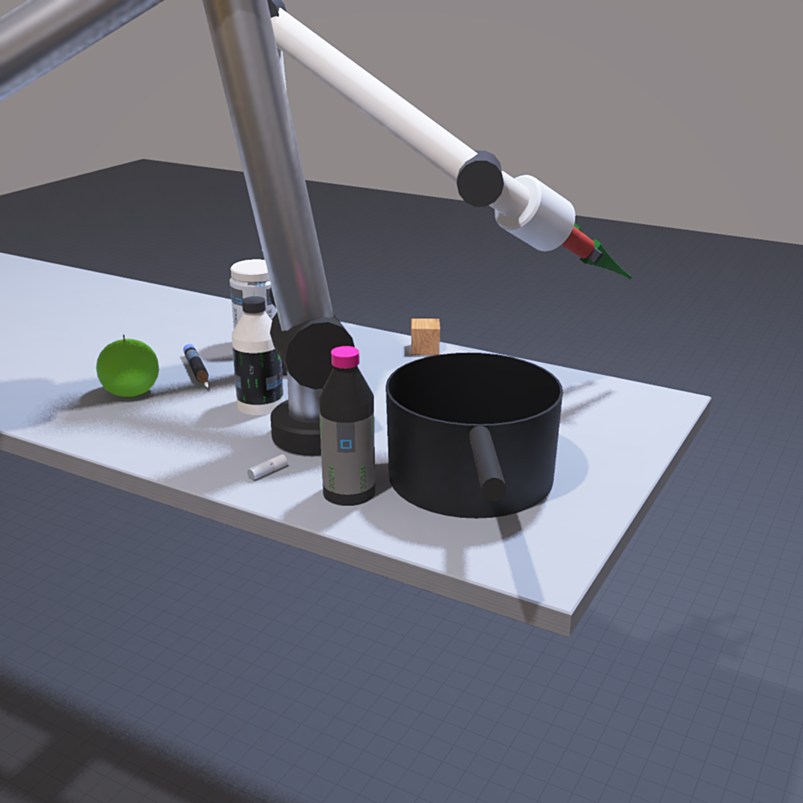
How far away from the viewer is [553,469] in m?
1.12

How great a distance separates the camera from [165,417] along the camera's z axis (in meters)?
1.30

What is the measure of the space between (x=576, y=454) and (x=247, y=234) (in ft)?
14.26

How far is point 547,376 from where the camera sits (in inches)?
45.32

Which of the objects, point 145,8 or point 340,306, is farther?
point 340,306

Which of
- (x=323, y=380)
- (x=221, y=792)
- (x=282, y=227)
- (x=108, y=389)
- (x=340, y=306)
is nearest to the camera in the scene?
(x=282, y=227)

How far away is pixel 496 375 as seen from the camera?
3.959 ft

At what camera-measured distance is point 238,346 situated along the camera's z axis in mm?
1274

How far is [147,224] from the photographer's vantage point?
5.51 m

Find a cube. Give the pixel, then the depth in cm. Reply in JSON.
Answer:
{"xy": [425, 336], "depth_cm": 148.5}

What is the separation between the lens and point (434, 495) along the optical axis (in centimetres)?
107.5

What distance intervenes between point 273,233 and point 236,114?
0.437 ft

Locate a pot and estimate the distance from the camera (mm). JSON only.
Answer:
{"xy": [445, 448], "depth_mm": 1044}

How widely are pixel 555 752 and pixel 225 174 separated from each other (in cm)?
543.3

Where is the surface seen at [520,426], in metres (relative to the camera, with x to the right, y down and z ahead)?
(0.125, 0.027, 1.036)

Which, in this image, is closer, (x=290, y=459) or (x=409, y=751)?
(x=290, y=459)

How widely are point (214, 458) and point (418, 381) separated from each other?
26.6 cm

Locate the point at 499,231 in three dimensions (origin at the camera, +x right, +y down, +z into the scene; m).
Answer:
(0.532, -0.926, 5.373)

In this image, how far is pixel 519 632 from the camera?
2.28 meters
